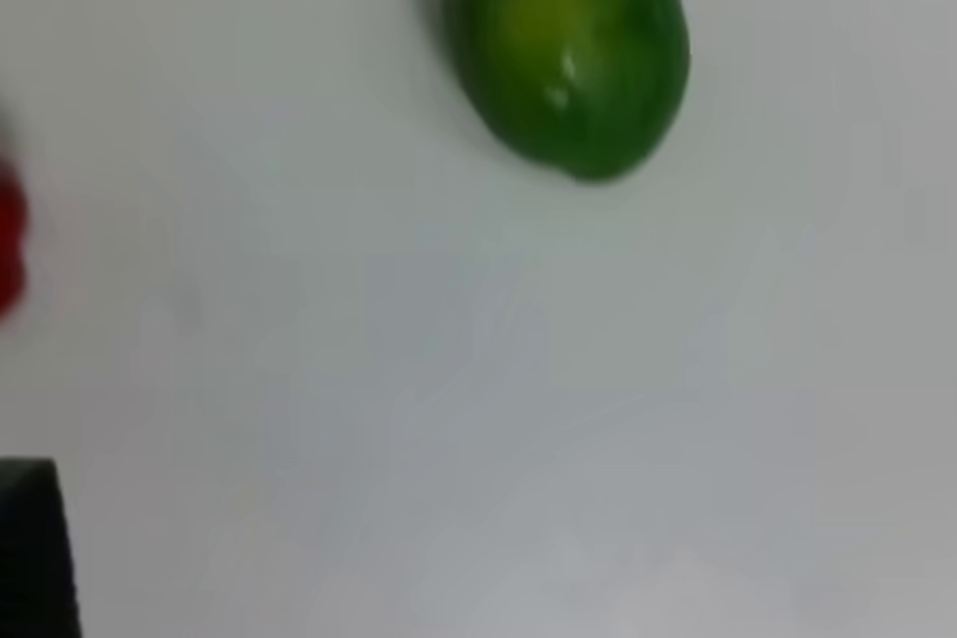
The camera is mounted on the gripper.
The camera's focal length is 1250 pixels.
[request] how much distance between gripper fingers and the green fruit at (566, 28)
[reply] Around 21.9 centimetres
